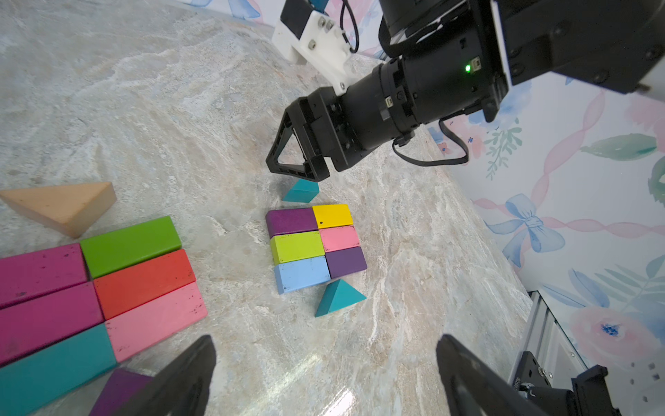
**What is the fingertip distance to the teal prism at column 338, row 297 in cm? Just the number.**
16.1

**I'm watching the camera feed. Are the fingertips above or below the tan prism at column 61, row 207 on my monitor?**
below

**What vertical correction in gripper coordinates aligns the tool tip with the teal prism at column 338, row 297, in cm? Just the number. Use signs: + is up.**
-10.3

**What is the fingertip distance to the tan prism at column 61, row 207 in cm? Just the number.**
20.8

